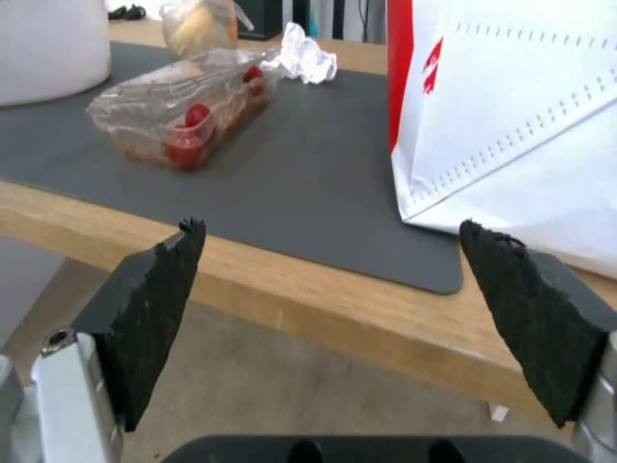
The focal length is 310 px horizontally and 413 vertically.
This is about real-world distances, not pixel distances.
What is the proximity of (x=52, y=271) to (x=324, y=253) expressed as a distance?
161.3 centimetres

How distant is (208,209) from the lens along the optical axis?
223 millimetres

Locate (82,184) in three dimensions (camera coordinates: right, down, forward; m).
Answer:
(-0.173, -0.026, 0.236)

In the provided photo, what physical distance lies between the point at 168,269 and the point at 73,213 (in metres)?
0.177

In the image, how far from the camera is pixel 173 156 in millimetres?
256

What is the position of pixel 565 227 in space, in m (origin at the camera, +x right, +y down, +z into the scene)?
(0.152, -0.001, 0.184)

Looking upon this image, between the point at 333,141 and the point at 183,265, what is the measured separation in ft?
0.752

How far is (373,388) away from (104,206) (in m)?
1.026

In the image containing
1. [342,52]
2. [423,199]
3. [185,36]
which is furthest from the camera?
[342,52]

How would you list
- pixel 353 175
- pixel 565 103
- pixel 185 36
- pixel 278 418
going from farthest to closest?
pixel 278 418, pixel 185 36, pixel 353 175, pixel 565 103

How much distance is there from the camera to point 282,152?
28.9cm

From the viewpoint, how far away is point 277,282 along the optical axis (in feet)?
0.596

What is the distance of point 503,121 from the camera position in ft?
0.576

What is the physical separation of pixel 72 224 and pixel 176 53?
311 millimetres

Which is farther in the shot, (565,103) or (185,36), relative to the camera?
(185,36)

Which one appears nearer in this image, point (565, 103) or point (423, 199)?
point (565, 103)

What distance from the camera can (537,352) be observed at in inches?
3.44

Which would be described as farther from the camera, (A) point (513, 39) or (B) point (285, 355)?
(B) point (285, 355)

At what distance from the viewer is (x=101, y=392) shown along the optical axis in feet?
0.220

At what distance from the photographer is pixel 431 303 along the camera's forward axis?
17.5 centimetres

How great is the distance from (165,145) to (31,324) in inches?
53.37

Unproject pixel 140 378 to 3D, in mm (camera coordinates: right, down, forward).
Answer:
(-43, 28, 79)

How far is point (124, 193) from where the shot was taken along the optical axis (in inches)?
9.10
